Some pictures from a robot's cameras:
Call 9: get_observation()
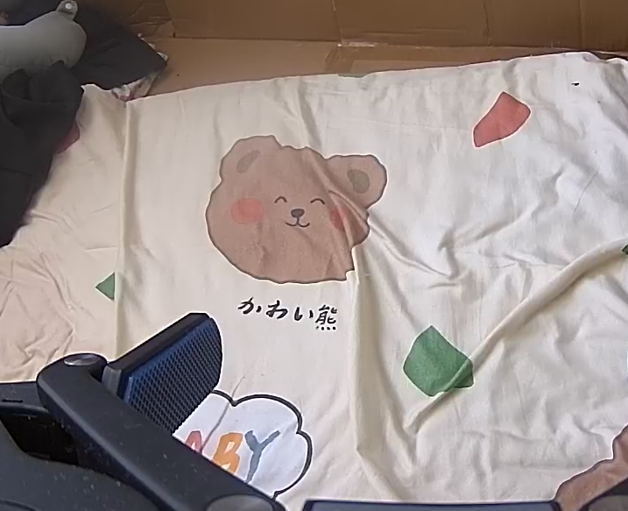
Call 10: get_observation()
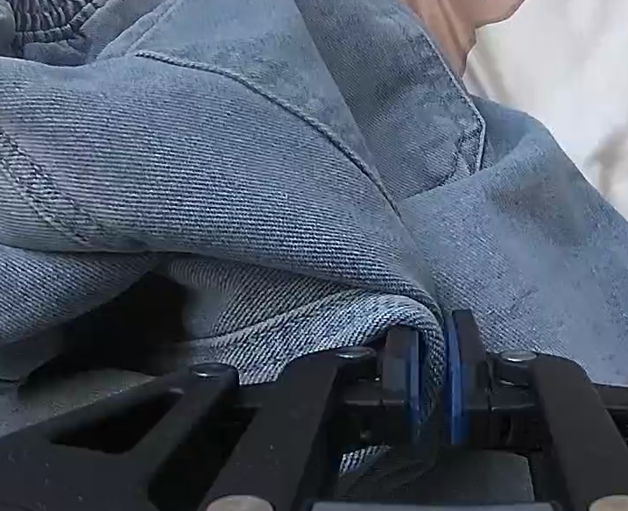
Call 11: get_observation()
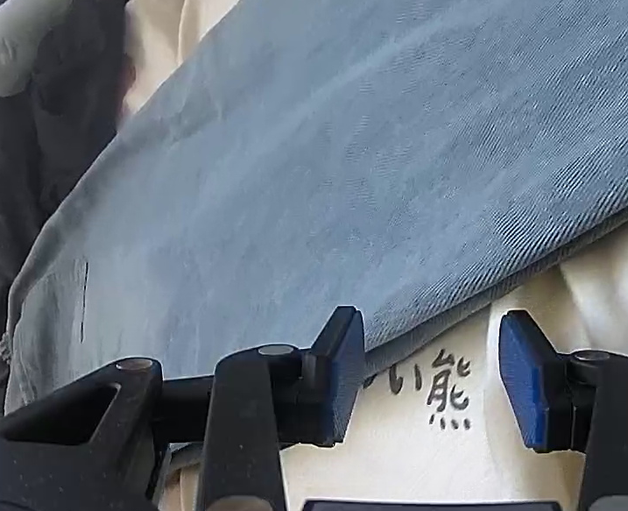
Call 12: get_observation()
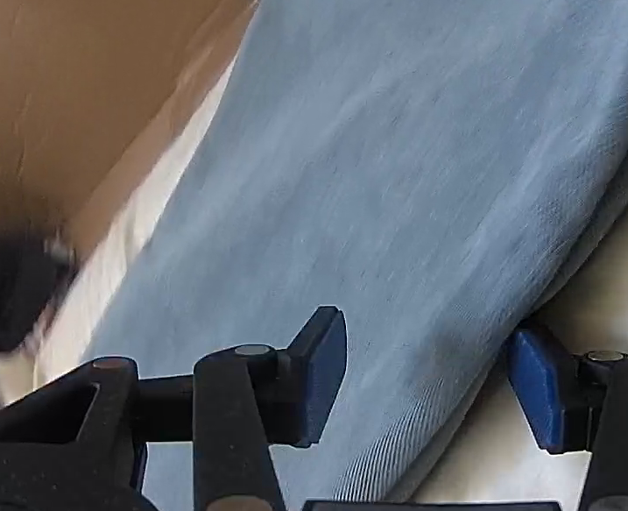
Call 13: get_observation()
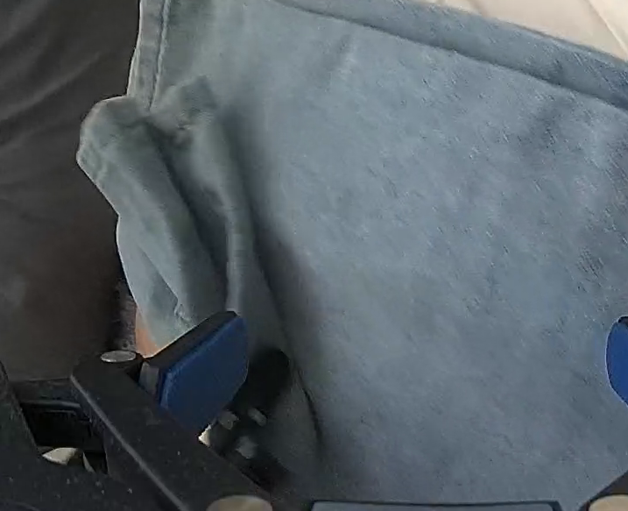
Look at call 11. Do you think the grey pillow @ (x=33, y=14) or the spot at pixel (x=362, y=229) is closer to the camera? Should be the spot at pixel (x=362, y=229).
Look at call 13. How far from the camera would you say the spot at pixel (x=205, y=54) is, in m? Roughly 0.312 m.
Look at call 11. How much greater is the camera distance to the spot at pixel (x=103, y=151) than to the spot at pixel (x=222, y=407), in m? Approximately 0.445 m.
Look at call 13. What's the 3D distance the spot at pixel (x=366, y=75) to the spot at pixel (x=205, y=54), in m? Straight line: 0.108 m.
